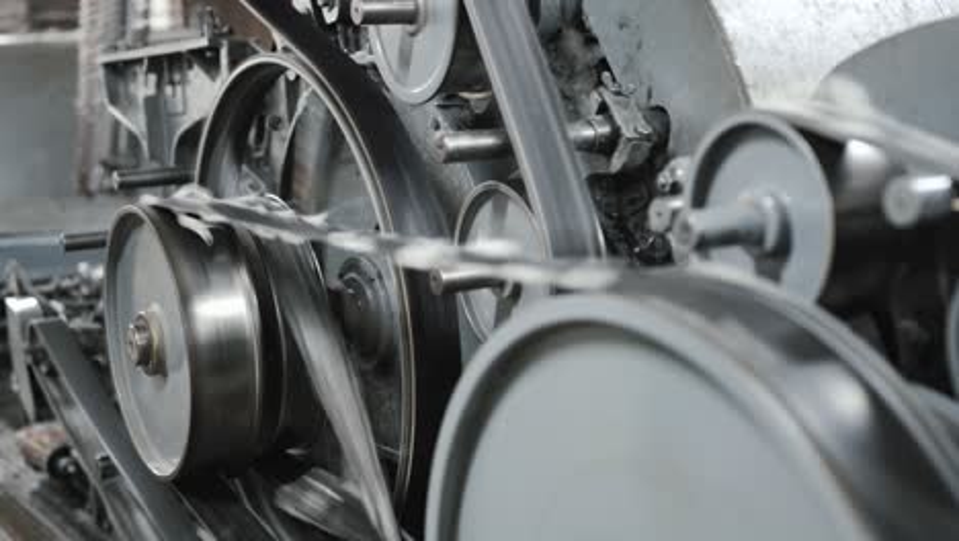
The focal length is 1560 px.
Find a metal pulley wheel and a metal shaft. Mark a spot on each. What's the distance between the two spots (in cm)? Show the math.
Metal pulley wheel: at (365, 191), depth ≈ 157.3 cm
Metal shaft: at (503, 146), depth ≈ 134.4 cm
Difference across the image ≈ 13.8 cm
Depth difference = 157.3 - 134.4 = 22.9 cm
Straight-line distance = √(difference across the image² + depth difference²) = √(13.8² + 22.9²) = 26.7 cm
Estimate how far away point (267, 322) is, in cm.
151.7
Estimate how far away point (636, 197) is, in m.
1.306
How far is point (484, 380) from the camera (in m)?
1.103
